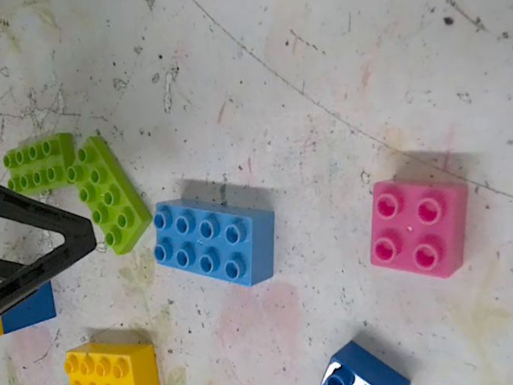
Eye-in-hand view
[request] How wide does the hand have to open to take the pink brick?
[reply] about 3.5 cm
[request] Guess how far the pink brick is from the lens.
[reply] about 19.8 cm
